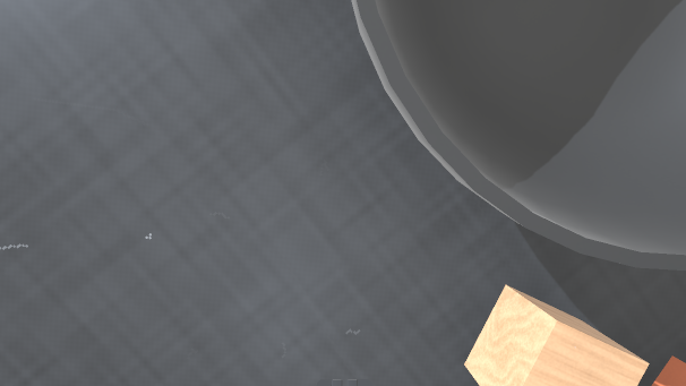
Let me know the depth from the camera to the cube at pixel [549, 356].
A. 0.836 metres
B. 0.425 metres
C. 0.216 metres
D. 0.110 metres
D. 0.110 metres
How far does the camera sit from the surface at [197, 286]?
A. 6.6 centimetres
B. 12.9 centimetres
B. 12.9 centimetres
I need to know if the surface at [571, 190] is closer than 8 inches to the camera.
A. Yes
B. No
A. Yes
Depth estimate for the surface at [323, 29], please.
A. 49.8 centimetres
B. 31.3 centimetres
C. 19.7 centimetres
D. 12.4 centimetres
D. 12.4 centimetres
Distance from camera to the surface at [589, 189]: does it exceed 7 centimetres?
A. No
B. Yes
B. Yes
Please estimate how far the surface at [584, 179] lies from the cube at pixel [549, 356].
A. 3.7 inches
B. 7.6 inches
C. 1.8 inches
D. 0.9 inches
C. 1.8 inches
